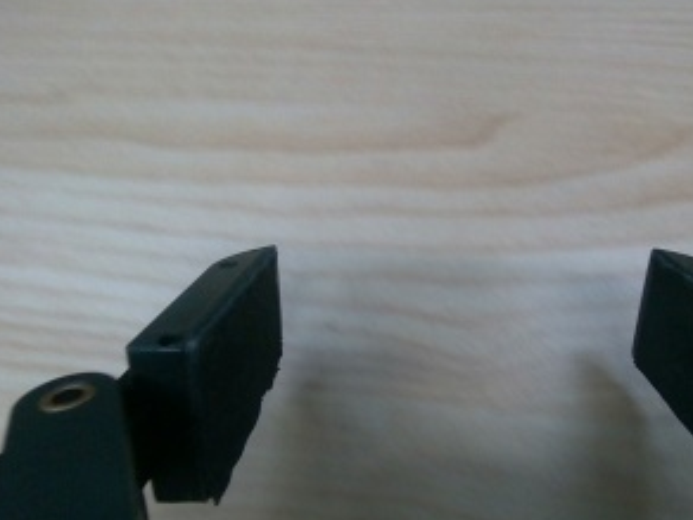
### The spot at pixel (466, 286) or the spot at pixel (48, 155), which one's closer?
the spot at pixel (466, 286)

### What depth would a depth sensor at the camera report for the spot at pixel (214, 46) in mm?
about 174 millimeters

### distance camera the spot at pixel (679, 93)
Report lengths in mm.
about 141 millimeters

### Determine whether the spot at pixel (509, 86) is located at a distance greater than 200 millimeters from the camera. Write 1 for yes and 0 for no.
0

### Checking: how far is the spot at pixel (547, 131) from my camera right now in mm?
about 140 millimeters

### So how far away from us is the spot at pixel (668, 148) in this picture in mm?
about 132 millimeters

